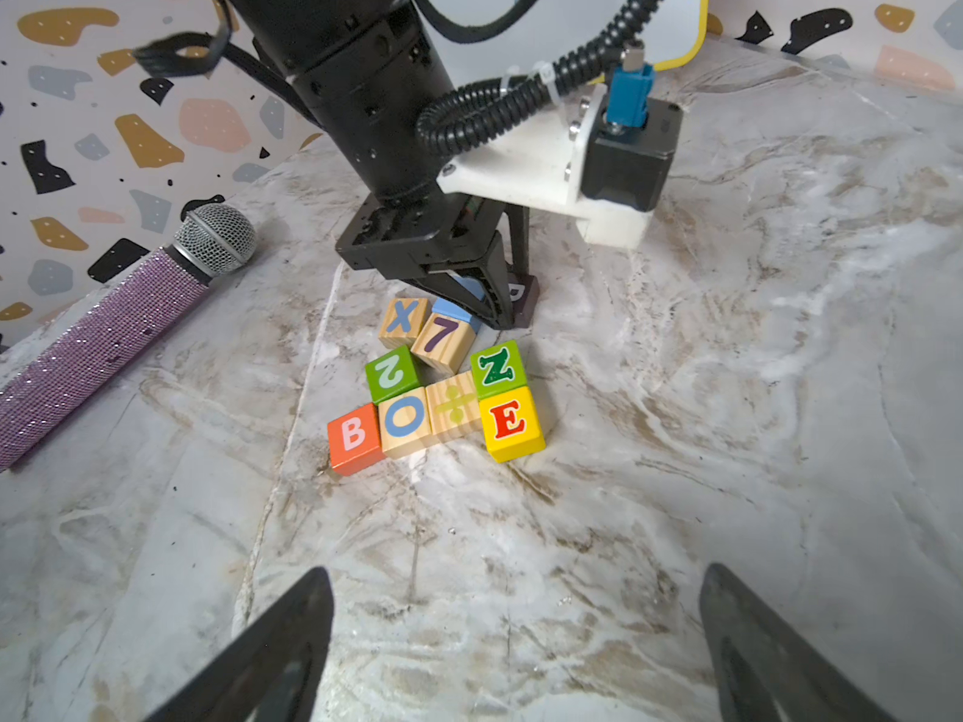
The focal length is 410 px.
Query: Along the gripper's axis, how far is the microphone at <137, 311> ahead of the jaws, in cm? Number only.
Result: 22.4
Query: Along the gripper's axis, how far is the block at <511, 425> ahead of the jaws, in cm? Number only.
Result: 11.2
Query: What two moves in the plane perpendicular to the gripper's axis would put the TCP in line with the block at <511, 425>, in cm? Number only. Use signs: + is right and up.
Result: (-0.5, -3.8)
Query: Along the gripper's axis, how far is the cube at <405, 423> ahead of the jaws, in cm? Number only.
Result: 12.7
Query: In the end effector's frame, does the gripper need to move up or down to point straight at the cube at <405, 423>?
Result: down
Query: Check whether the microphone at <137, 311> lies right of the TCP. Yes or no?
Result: no
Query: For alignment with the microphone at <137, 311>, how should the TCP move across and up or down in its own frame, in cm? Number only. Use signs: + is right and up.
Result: (-28.8, -2.4)
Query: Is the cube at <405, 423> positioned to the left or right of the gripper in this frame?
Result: left
